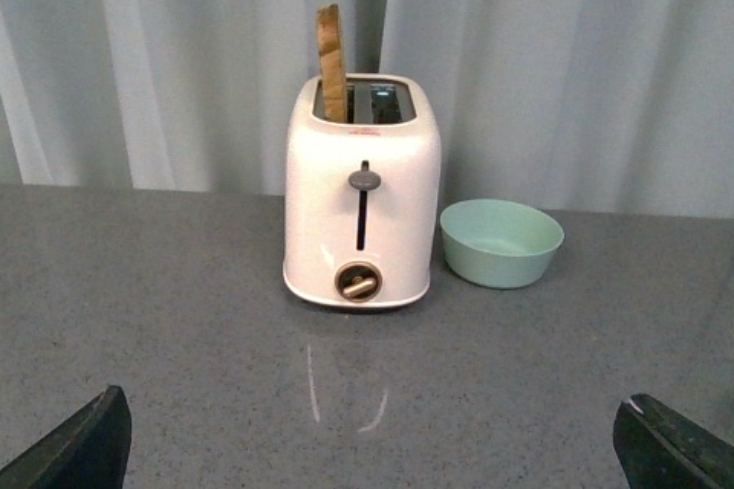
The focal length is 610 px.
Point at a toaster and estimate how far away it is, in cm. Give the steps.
Position in the image: (363, 174)
Opposite edges: (286, 188), (438, 194)
Apparent size = sqrt((438 - 286)**2 + (194 - 188)**2) = 152 px
True size ~ 12.4 cm
Depth = focal length * true size / apparent size = 610 * 12.4 / 152 = 49.8 cm
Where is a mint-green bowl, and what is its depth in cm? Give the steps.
Position in the image: (494, 255)
Opposite edges: (444, 243), (560, 243)
Apparent size = 560 - 444 = 116 px
True size ~ 11.3 cm
Depth = focal length * true size / apparent size = 610 * 11.3 / 116 = 59.4 cm
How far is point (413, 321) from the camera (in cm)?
54.6
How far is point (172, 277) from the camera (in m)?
0.605
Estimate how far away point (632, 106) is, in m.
0.687
